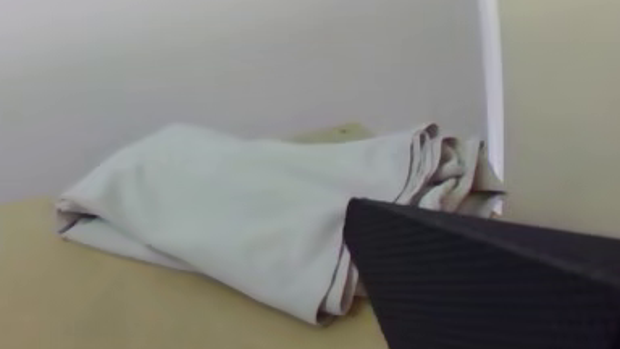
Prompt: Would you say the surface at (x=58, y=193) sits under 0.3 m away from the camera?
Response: nope

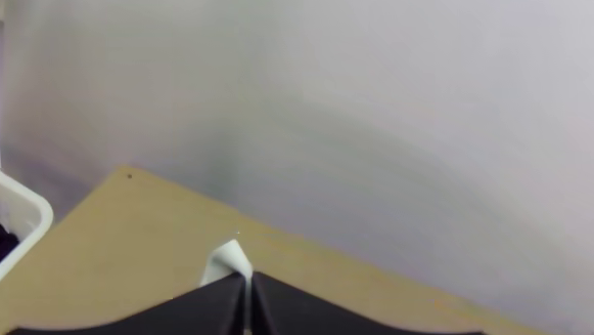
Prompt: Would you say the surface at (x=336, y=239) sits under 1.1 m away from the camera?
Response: yep

